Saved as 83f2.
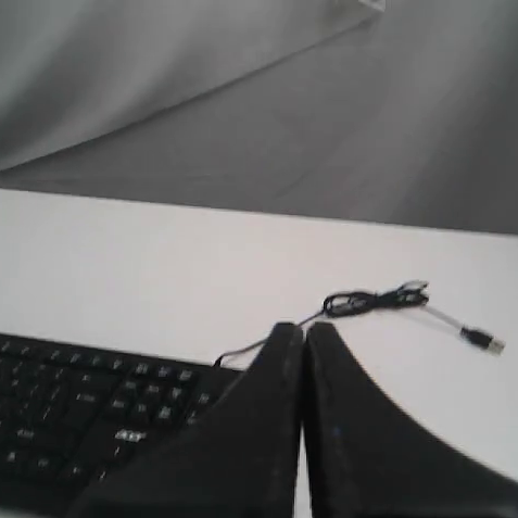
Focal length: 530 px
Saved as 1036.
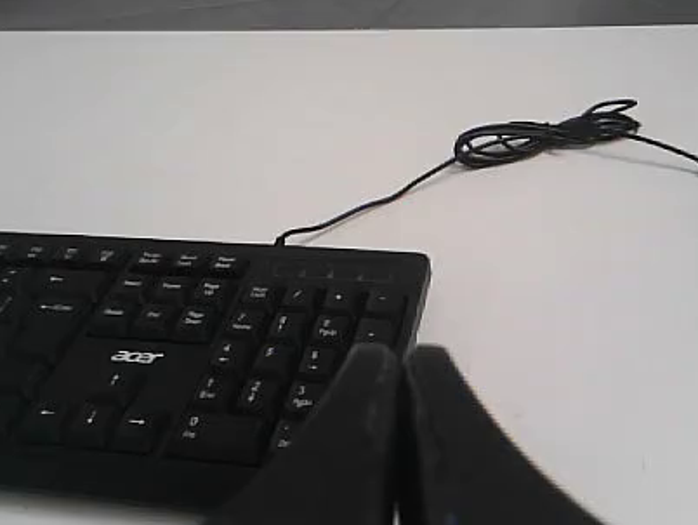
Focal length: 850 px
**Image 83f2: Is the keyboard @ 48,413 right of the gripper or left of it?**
left

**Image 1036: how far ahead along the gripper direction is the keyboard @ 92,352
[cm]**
approx. 22.8cm

